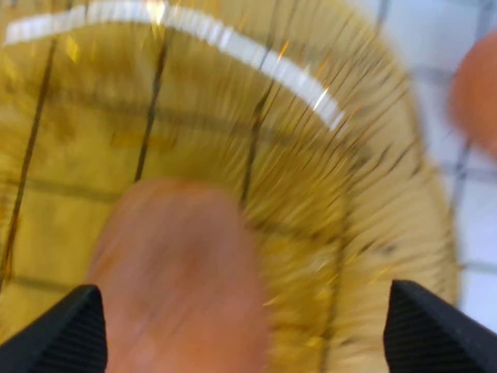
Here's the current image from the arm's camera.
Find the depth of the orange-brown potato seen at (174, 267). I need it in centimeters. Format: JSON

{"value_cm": 19.0}

